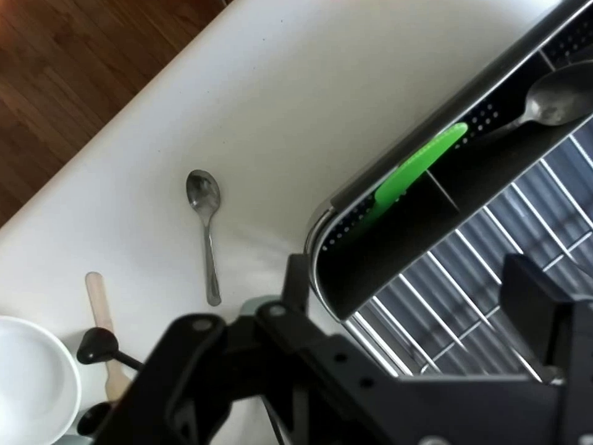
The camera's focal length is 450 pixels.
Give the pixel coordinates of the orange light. I can't answer that: there isn't an orange light in the photo.
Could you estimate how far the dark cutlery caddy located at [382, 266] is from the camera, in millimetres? About 299 mm
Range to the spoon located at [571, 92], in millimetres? About 259 mm
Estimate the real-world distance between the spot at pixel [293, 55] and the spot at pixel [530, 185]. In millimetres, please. About 236 mm
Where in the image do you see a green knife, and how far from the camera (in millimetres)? [420, 165], 272 mm
